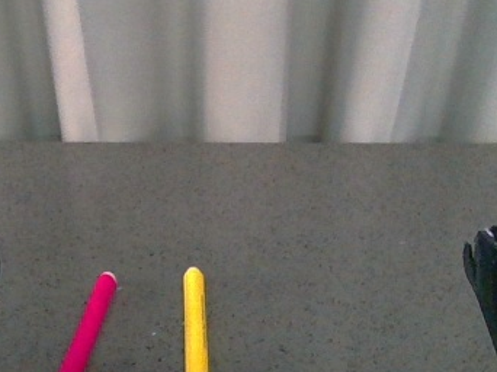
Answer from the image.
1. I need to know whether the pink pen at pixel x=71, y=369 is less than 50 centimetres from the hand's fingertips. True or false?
True.
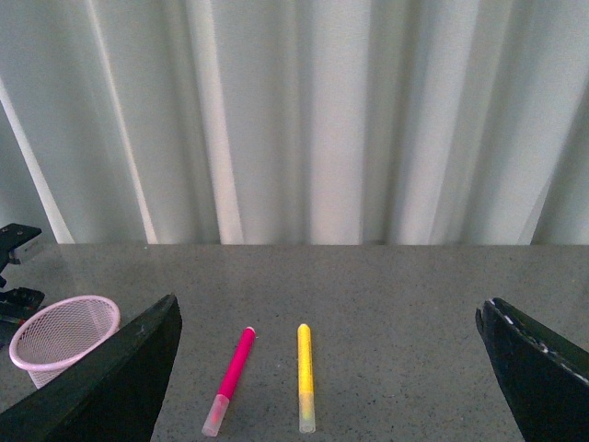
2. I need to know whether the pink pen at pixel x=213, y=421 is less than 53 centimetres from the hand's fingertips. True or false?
True.
